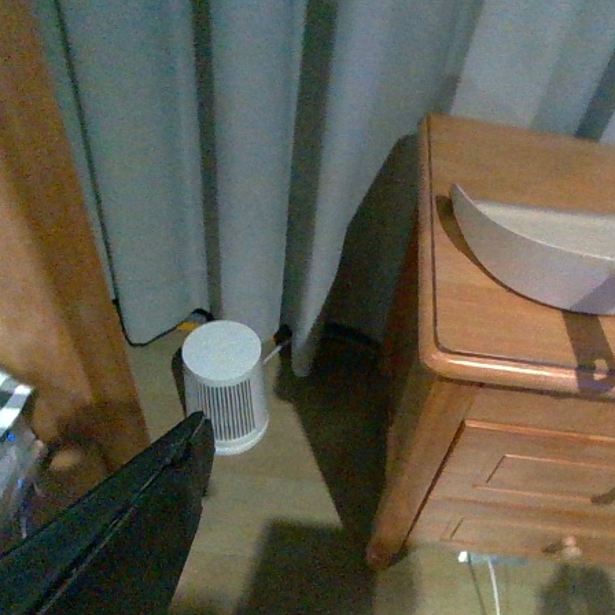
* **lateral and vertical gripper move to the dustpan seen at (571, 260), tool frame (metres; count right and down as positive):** 0.13, 0.09
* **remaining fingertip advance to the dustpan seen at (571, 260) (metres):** 0.30
